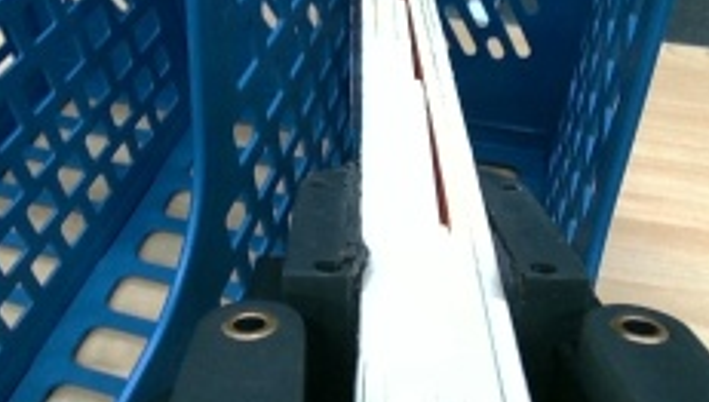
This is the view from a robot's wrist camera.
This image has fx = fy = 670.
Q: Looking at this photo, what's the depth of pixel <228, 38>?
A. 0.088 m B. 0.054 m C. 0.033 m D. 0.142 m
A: D
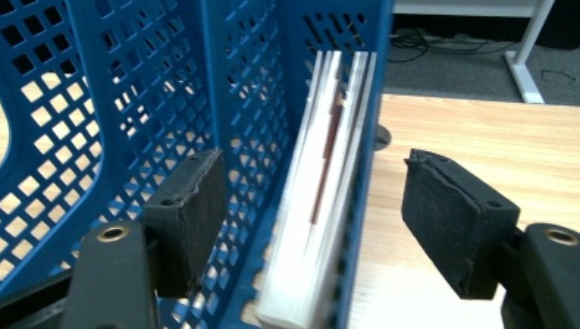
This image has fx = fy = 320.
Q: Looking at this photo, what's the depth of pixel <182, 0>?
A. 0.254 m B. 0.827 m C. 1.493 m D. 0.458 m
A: A
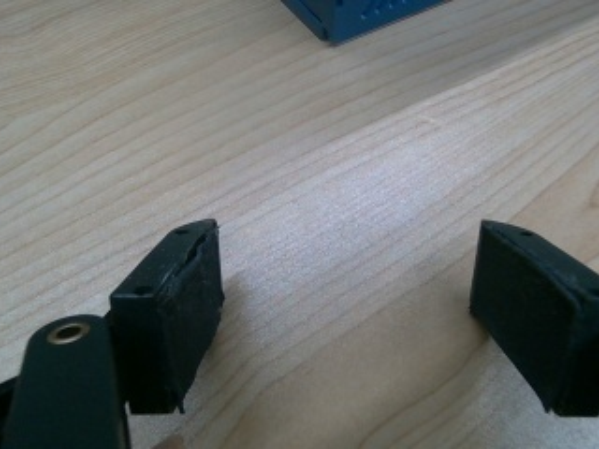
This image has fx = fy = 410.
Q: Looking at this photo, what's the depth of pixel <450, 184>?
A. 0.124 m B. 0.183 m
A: A
